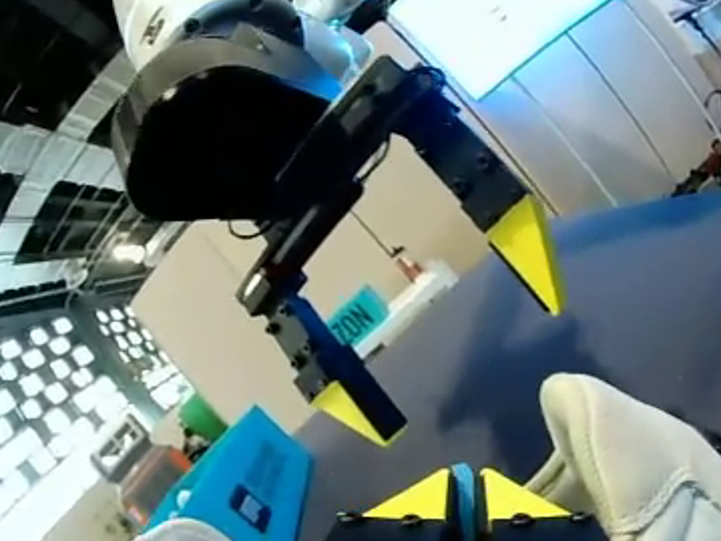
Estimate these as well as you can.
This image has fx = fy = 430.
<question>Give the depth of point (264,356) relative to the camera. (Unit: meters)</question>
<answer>Approximately 2.525m.</answer>
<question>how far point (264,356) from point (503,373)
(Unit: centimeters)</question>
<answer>Approximately 227.4cm.</answer>
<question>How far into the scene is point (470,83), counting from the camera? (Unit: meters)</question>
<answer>Approximately 1.771m.</answer>
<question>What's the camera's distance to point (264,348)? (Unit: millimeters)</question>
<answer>Approximately 2517mm.</answer>
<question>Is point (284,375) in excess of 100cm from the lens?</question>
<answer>Yes.</answer>
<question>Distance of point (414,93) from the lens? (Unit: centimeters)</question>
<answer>Approximately 14.6cm.</answer>
